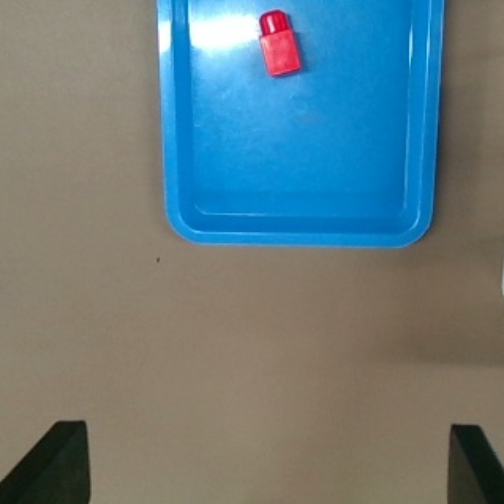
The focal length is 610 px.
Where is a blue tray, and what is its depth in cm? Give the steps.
Pixel: (318, 155)
Edges: (160, 64), (440, 64)
Span in pixels = 440 - 160 = 280 px
Actual span ≈ 26.3 cm
Depth = focal length × actual span / span in pixels = 610 × 26.3 / 280 = 57.3 cm
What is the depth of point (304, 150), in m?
0.617
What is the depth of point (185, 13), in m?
0.583
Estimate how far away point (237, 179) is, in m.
0.626
